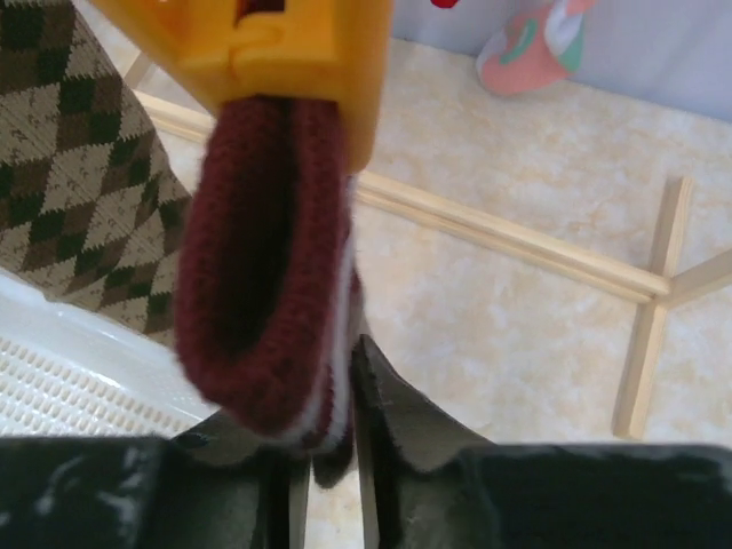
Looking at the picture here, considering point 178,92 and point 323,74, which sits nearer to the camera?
point 323,74

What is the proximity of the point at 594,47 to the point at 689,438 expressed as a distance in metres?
0.40

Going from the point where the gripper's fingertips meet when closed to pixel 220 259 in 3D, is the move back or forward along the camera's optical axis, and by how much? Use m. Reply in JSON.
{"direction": "back", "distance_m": 0.089}

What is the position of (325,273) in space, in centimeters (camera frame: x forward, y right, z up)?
(6.2, -0.5, 0.0)

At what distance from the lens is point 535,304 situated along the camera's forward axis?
48.3 centimetres

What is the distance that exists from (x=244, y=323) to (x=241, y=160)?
0.02 m

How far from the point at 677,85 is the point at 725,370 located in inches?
11.95

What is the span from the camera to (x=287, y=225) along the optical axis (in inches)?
2.66

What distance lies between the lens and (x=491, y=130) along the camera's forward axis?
54.4 centimetres

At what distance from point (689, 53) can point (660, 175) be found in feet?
0.40

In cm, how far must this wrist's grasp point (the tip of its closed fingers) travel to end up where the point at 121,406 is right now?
36.9

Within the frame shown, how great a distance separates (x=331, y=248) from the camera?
2.49 inches

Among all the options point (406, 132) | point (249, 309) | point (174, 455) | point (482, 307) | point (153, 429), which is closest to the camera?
point (174, 455)

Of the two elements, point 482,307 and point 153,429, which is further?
point 482,307

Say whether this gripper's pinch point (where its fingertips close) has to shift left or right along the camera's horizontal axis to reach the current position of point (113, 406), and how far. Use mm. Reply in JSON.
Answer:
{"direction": "left", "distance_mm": 218}

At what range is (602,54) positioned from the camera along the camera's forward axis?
53.7cm

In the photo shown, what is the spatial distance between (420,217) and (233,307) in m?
0.44

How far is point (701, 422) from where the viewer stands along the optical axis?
1.490 ft

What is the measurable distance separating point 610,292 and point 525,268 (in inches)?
3.33

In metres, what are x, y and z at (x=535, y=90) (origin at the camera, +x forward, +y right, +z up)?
(0.563, 0.191, 0.207)

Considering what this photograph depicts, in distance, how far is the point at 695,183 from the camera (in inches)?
21.01

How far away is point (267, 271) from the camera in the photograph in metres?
0.07

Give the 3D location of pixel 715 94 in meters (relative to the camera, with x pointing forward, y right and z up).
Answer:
(0.540, 0.375, 0.193)

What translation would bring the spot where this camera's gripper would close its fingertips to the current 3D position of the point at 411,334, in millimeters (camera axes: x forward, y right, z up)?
(319, 51, -35)

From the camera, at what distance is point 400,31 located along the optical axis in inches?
22.73

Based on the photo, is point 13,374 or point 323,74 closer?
point 323,74

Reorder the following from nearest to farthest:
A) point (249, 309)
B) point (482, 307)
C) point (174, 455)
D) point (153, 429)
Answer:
point (174, 455)
point (249, 309)
point (153, 429)
point (482, 307)
